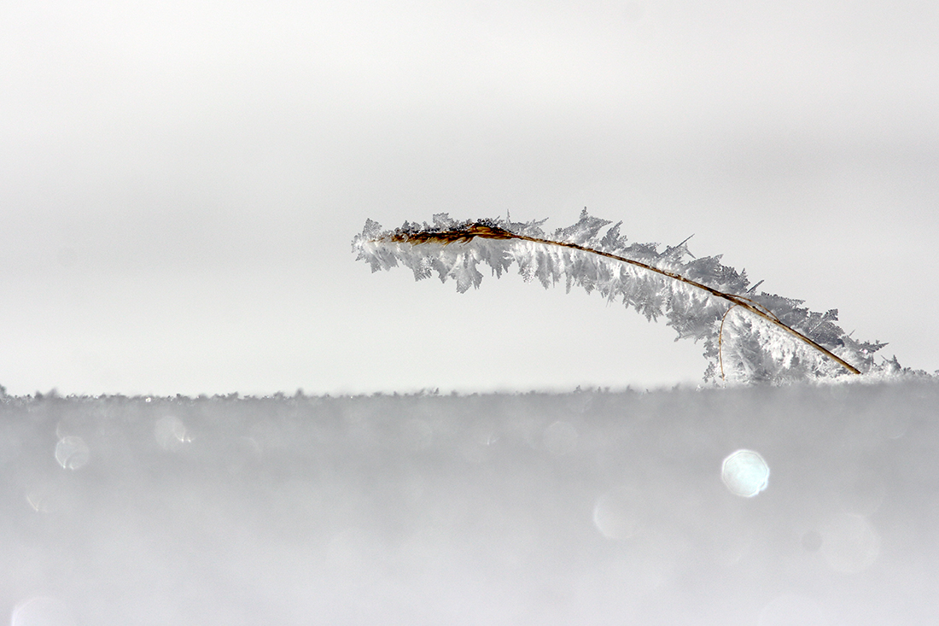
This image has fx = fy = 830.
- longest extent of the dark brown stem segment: 8.0cm
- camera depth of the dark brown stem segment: 14.0cm
